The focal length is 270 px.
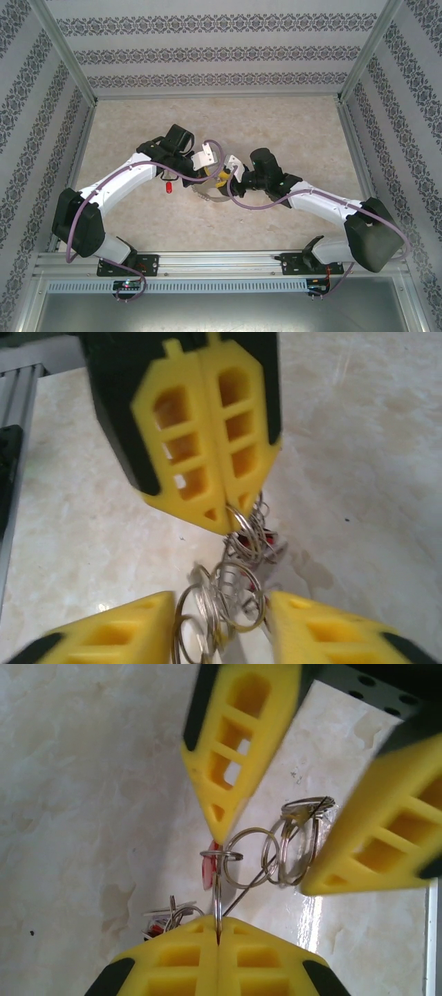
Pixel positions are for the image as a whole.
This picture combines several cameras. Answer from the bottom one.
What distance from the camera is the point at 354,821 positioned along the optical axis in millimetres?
81

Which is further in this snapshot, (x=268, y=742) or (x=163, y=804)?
(x=163, y=804)

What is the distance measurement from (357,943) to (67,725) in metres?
0.341

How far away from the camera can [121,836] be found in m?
0.245

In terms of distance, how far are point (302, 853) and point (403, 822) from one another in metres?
0.181

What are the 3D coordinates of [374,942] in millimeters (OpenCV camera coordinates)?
(142, 98, 241)

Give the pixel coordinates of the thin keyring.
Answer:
(218, 899)

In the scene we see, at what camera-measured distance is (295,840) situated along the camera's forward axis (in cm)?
25.9

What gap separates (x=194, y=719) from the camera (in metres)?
0.080

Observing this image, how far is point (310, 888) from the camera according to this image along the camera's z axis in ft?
0.297

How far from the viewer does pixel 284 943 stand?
7.3 cm

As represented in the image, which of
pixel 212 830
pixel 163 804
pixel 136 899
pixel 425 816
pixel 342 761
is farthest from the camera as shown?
pixel 342 761

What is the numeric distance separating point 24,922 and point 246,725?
24.5 cm

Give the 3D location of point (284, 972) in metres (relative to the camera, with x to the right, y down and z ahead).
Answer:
(0.015, 0.031, 0.060)

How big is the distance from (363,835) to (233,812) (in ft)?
0.127

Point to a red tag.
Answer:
(208, 871)

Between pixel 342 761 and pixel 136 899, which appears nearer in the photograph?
pixel 136 899

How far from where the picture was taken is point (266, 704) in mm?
71

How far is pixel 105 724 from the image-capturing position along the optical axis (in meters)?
0.269
